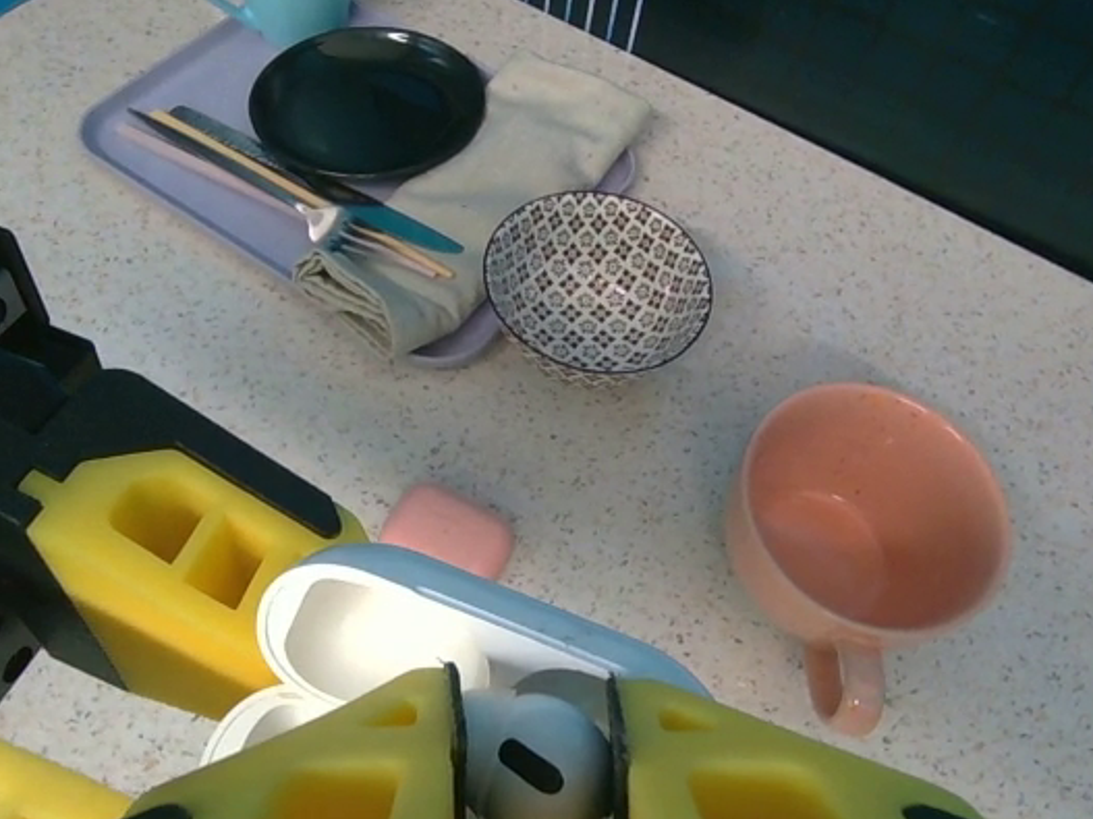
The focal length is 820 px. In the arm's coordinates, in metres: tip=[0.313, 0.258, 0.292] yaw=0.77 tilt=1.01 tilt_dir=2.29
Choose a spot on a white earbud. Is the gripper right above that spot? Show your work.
White earbud: at (538, 768)
Going straight down, the gripper lands at: (541, 720)
Gap right in the picture ≈ -0.001 m
Gap up in the picture ≈ -0.007 m
Picture right, in the arm's axes = (cos(yaw), sin(yaw)) = (cos(0.77), sin(0.77)) = (0.718, 0.696)
Picture up, in the arm's axes = (-sin(yaw), cos(yaw)) = (-0.696, 0.718)
Move = gap right * picture right + gap up * picture up = -0.001 * (0.718, 0.696) + (-0.007) * (-0.696, 0.718) = (0.004, -0.006) m
Target = tip + move = (0.313, 0.258) + (0.004, -0.006) = (0.317, 0.252) m
Length of the move = sqrt(0.004^2 + (-0.006)^2) = 0.007 m
Lined up (within 0.02 m)? 0.007 < 0.02, so yes
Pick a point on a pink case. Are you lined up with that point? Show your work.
Pink case: at (446, 527)
Going straight down, the gripper lands at: (541, 720)
Gap right in the picture ≈ -0.020 m
Gap up in the picture ≈ 0.137 m
Picture right, in the arm's axes = (cos(yaw), sin(yaw)) = (cos(0.77), sin(0.77)) = (0.718, 0.696)
Picture up, in the arm's axes = (-sin(yaw), cos(yaw)) = (-0.696, 0.718)
Move = gap right * picture right + gap up * picture up = -0.020 * (0.718, 0.696) + 0.137 * (-0.696, 0.718) = (-0.110, 0.084) m
Target = tip + move = (0.313, 0.258) + (-0.110, 0.084) = (0.203, 0.342) m
Length of the move = sqrt((-0.110)^2 + 0.084^2) = 0.138 m
Lined up (within 0.02 m)? 0.138 >= 0.02, so no
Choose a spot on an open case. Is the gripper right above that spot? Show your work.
Open case: at (372, 629)
Going straight down, the gripper lands at: (541, 720)
Gap right in the picture ≈ -0.020 m
Gap up in the picture ≈ 0.010 m
Picture right, in the arm's axes = (cos(yaw), sin(yaw)) = (cos(0.77), sin(0.77)) = (0.718, 0.696)
Picture up, in the arm's axes = (-sin(yaw), cos(yaw)) = (-0.696, 0.718)
Move = gap right * picture right + gap up * picture up = -0.020 * (0.718, 0.696) + 0.010 * (-0.696, 0.718) = (-0.021, -0.007) m
Target = tip + move = (0.313, 0.258) + (-0.021, -0.007) = (0.292, 0.251) m
Length of the move = sqrt((-0.021)^2 + (-0.007)^2) = 0.022 m
Lined up (within 0.02 m)? 0.022 >= 0.02, so no
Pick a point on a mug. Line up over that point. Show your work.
Mug: at (870, 538)
Going straight down, the gripper lands at: (541, 720)
Gap right in the picture ≈ 0.191 m
Gap up in the picture ≈ 0.142 m
Picture right, in the arm's axes = (cos(yaw), sin(yaw)) = (cos(0.77), sin(0.77)) = (0.718, 0.696)
Picture up, in the arm's axes = (-sin(yaw), cos(yaw)) = (-0.696, 0.718)
Move = gap right * picture right + gap up * picture up = 0.191 * (0.718, 0.696) + 0.142 * (-0.696, 0.718) = (0.038, 0.235) m
Target = tip + move = (0.313, 0.258) + (0.038, 0.235) = (0.351, 0.493) m
Length of the move = sqrt(0.038^2 + 0.235^2) = 0.238 m
Lined up to begin with (within 0.02 m)? 0.238 >= 0.02, so no
